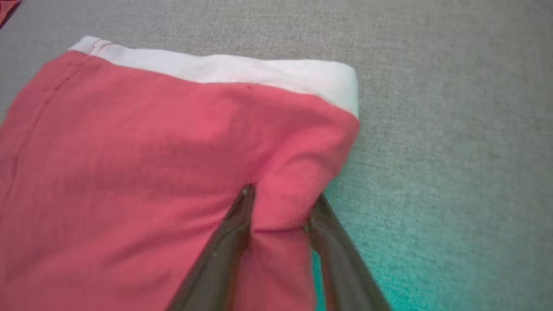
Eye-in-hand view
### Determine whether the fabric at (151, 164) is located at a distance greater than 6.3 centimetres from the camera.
yes

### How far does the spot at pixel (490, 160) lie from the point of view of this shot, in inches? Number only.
4

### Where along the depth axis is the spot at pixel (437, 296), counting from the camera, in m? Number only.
0.08

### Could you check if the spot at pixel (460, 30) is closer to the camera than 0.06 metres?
no

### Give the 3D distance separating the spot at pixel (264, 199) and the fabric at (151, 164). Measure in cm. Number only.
6

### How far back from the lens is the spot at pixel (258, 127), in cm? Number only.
10

